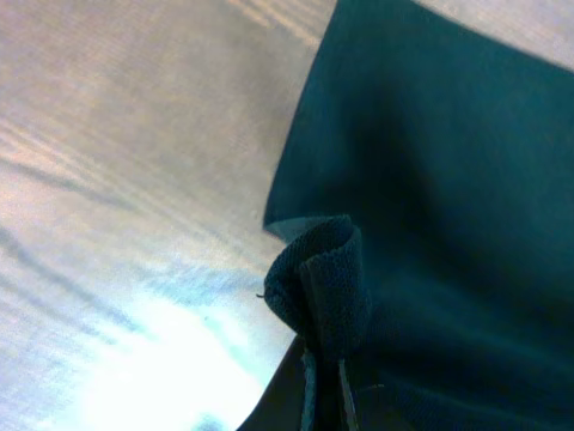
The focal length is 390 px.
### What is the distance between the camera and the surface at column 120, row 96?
308 mm

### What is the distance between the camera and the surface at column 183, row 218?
295 mm

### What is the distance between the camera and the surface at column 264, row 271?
292 mm

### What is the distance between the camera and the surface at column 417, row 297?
278 mm

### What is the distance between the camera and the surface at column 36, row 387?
272 mm

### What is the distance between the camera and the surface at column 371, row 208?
295 mm

